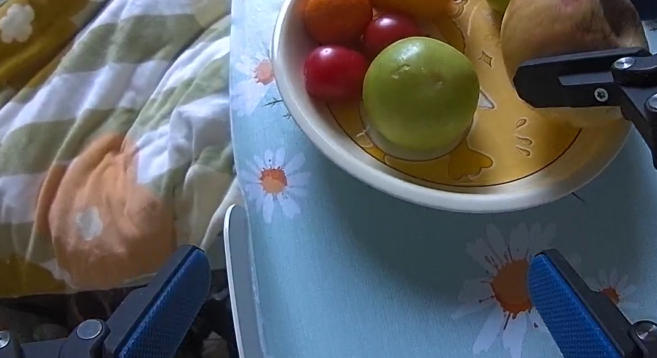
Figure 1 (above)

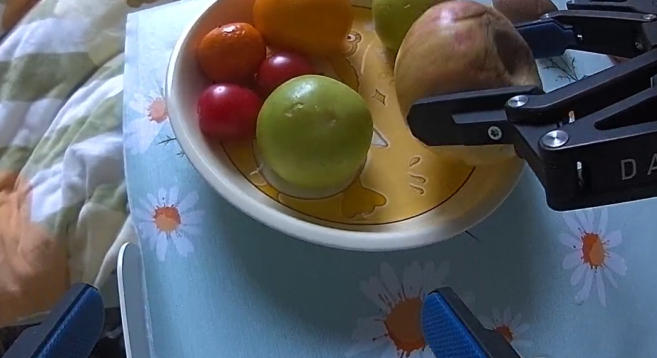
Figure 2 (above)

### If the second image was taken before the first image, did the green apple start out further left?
yes

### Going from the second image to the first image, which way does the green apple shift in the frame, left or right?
right

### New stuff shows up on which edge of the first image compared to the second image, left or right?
left

